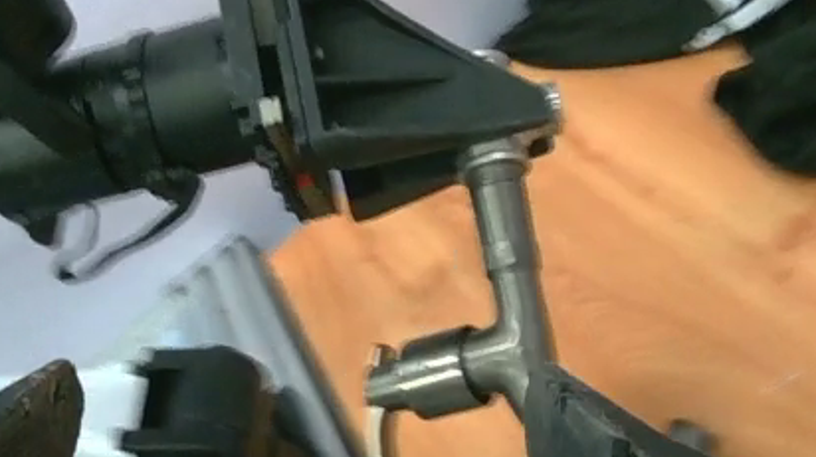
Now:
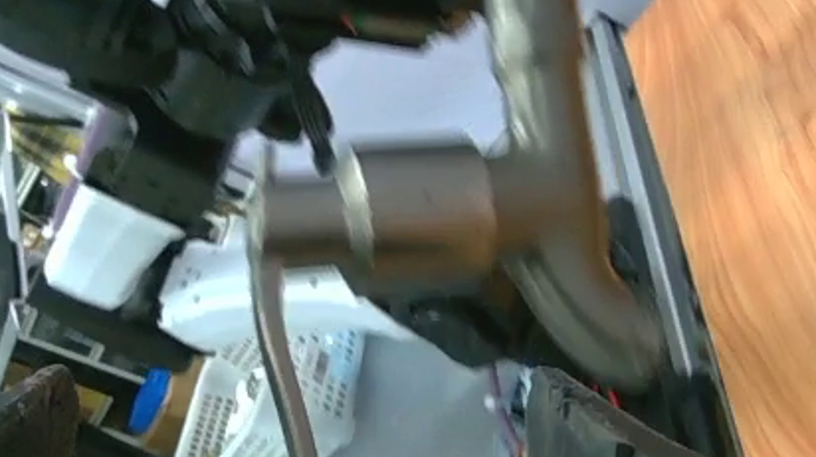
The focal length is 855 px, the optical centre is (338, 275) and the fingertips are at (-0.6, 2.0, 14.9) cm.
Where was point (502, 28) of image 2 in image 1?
[498, 245]
